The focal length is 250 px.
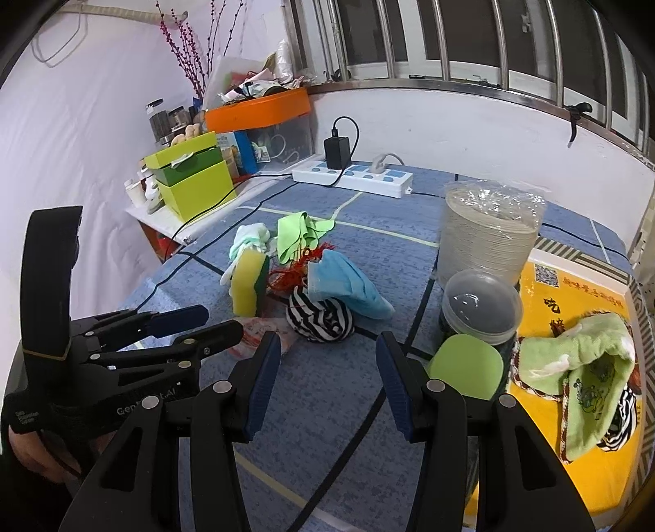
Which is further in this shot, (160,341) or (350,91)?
(350,91)

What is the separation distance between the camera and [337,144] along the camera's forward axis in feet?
1.48

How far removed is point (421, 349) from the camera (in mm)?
207

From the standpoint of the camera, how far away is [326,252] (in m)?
0.26

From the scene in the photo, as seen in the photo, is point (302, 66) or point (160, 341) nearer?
point (160, 341)

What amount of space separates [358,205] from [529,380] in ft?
1.16

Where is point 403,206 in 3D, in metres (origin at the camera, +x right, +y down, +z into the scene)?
(0.127, -0.112, 0.391)

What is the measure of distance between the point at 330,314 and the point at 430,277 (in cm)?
12.6

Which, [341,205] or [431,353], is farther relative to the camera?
[341,205]

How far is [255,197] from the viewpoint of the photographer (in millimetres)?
503

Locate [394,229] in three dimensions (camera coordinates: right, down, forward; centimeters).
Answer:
(9.7, -6.4, 34.3)

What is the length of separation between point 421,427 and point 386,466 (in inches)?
4.66

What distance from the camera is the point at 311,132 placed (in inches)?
27.43

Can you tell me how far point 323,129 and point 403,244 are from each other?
546mm

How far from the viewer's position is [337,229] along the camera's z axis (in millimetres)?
364

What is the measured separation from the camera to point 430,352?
203 mm

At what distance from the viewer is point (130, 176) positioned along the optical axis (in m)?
0.77

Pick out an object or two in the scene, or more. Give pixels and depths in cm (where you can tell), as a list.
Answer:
- green lid (467, 366): 13.0 cm
- striped sock (321, 312): 22.4 cm
- lidded dark container (479, 307): 16.3 cm
- green towel (581, 368)
- yellow box (573, 471)
